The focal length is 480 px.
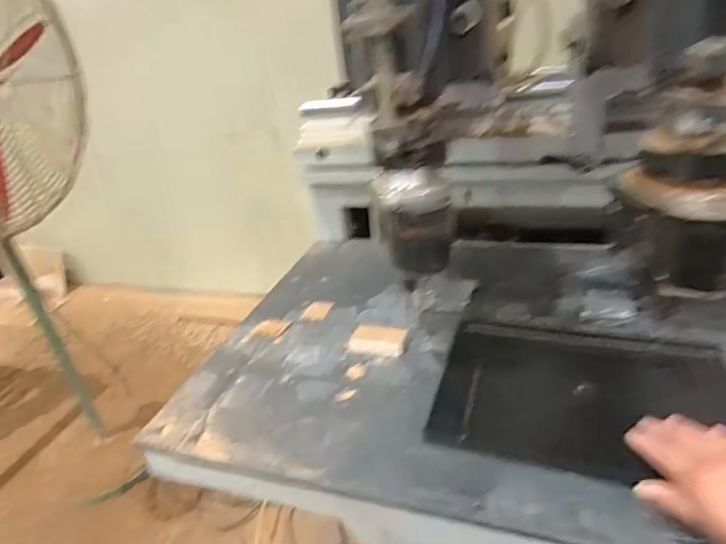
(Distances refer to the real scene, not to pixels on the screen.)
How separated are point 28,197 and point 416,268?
114.9 centimetres

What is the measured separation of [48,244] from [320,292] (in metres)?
2.163

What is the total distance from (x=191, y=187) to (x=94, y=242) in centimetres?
60.3

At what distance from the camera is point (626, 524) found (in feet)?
1.334

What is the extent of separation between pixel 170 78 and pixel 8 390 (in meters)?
1.493

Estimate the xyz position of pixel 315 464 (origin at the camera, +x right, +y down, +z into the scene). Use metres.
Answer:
(-0.048, 0.192, 0.480)

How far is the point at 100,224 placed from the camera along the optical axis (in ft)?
7.856

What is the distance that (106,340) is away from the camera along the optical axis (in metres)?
2.308

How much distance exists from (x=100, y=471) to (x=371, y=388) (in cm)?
126.7

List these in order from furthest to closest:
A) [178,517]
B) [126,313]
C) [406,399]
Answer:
[126,313] → [178,517] → [406,399]

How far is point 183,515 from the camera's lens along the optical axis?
1255 mm

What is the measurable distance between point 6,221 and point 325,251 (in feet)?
2.758

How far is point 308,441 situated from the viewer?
0.505 meters

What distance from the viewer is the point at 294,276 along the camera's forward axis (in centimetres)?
85.3

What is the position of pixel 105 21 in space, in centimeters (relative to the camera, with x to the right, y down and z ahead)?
(-106.4, -103.0, 194.9)

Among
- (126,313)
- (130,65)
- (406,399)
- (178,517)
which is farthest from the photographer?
(126,313)

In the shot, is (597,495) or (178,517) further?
(178,517)

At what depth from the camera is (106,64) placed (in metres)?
2.036

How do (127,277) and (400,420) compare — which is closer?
(400,420)

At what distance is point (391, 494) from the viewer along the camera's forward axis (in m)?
0.452

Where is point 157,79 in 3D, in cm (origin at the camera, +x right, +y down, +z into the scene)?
(-91.4, -85.3, 211.2)

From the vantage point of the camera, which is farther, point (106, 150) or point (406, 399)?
point (106, 150)

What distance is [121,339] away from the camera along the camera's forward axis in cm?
225.5
